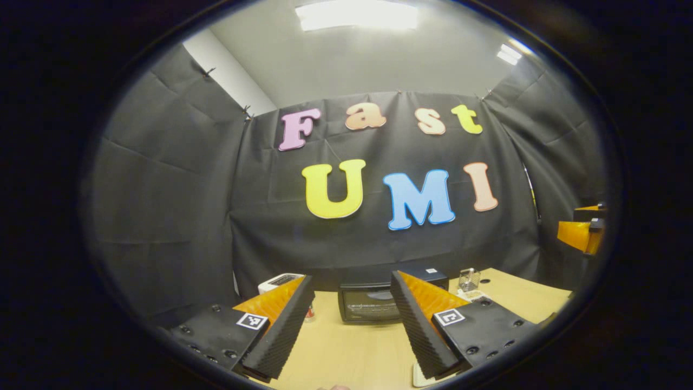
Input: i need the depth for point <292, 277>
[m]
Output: About 0.703 m.
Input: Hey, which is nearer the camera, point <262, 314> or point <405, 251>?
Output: Point <262, 314> is closest.
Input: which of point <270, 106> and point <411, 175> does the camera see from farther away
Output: Point <270, 106>, it's more distant.
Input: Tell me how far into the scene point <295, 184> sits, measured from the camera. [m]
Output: The camera is 0.987 m from point <295, 184>.
